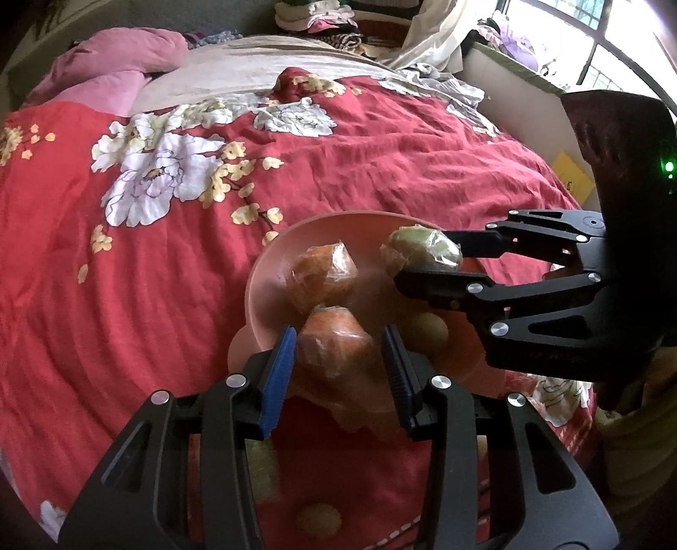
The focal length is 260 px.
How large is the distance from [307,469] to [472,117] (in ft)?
1.848

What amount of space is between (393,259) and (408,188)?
114mm

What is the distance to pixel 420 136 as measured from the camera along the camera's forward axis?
284mm

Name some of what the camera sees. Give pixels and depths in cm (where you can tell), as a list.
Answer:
- pink bowl [271, 270]: 16.0 cm
- plastic-wrapped orange [334, 346]
- small pale fruit [429, 334]: 14.2 cm

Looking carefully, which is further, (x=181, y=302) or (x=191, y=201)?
(x=191, y=201)

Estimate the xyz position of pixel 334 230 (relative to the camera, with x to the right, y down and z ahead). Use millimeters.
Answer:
(-2, -28, 182)

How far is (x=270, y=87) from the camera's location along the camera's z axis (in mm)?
415

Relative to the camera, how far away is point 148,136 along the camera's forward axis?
25.9 cm

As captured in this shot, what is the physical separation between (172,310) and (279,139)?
0.644ft

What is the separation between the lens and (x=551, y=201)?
0.958 ft

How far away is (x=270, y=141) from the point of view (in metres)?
0.242

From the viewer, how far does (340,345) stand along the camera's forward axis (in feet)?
0.337

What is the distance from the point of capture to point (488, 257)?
5.78 inches

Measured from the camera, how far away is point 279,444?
117mm

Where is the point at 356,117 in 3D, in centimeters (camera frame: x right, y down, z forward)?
(2.5, -21.3, 31.7)

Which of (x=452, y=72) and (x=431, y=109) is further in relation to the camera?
(x=452, y=72)

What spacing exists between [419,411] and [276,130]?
0.947 feet

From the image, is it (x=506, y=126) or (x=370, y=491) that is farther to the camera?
(x=506, y=126)
